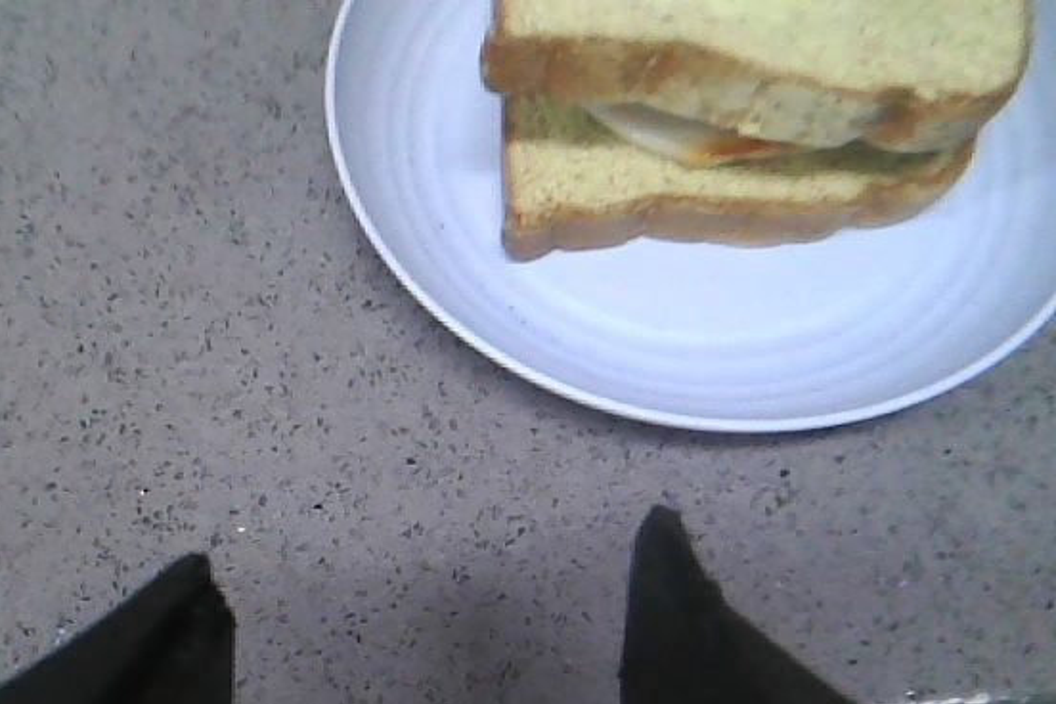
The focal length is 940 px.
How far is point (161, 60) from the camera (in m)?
0.322
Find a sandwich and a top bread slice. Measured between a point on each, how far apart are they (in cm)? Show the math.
Sandwich: at (743, 123), depth ≈ 24.6 cm
Top bread slice: at (892, 75), depth ≈ 23.6 cm
Gap in the image plane ≈ 3.5 cm
Depth gap = 24.6 − 23.6 = 1.0 cm
Straight-line distance = √(gap in the image plane² + depth gap²) = √(3.5² + 1.0²) = 3.6 cm
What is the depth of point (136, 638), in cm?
9.0
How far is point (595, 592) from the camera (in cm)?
24.8
